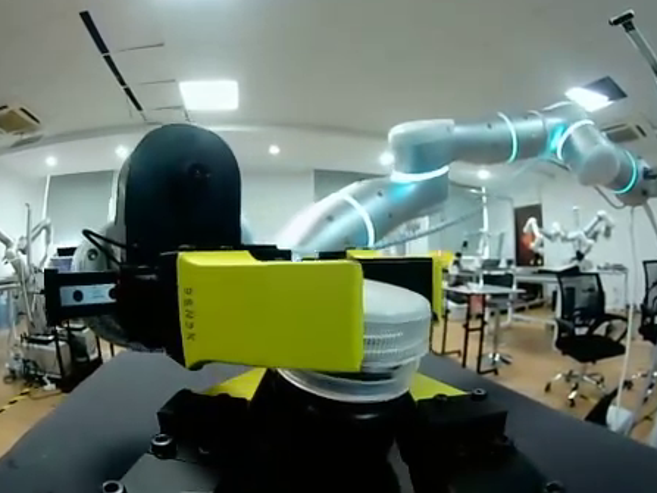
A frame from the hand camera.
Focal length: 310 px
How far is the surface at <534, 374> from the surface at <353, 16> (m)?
~3.080 m
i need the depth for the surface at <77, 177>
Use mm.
~3694 mm
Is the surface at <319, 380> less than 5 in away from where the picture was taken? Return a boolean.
true
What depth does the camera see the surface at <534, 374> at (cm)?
~207.5 cm
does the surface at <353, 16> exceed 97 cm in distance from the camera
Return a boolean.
true
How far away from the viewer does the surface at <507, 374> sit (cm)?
~216.8 cm
